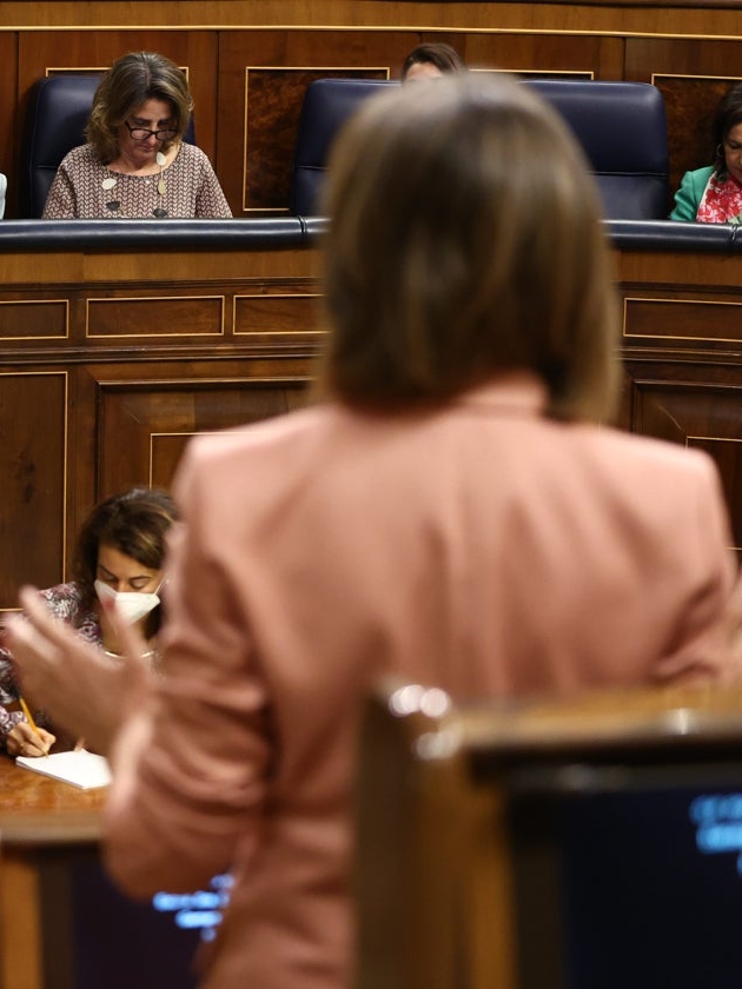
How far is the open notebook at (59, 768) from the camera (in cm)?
603.1
